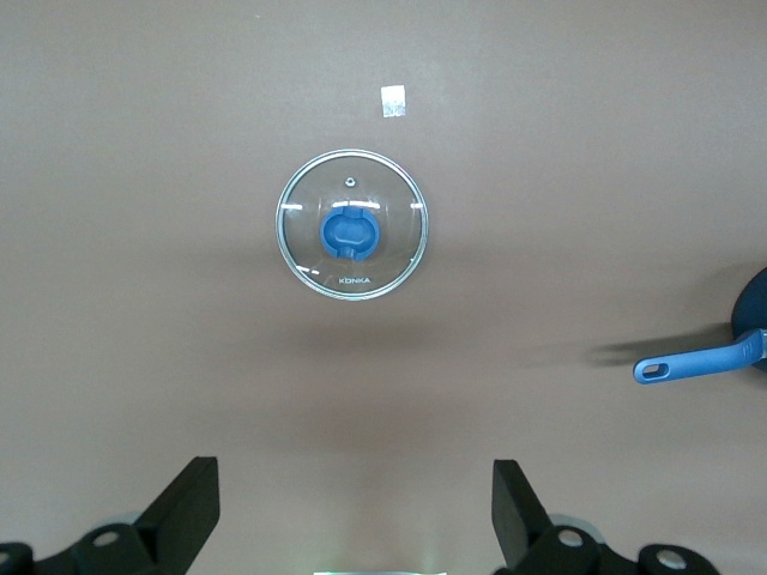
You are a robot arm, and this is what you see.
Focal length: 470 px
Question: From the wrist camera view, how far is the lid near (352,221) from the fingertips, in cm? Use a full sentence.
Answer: The lid near (352,221) is located 33.2 centimetres from the end effector's fingertips.

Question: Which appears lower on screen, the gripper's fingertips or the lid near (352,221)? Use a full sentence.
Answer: In the image, the gripper's fingertips appear lower than the lid near (352,221).

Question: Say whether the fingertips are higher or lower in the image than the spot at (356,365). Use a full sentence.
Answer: In the image, the fingertips appear lower than the spot at (356,365).

